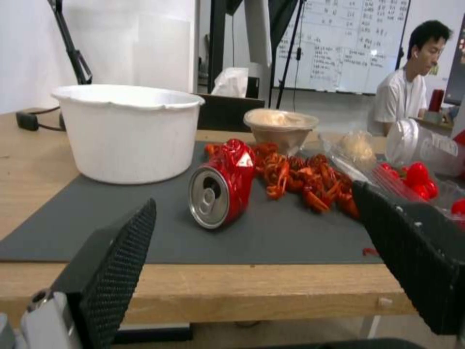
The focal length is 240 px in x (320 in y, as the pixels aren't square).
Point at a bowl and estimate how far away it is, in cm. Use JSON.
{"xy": [286, 129], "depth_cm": 42.9}
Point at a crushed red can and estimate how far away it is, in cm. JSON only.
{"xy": [220, 184], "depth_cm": 25.3}
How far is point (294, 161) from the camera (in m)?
0.431
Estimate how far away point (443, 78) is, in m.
2.741
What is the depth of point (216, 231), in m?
0.267
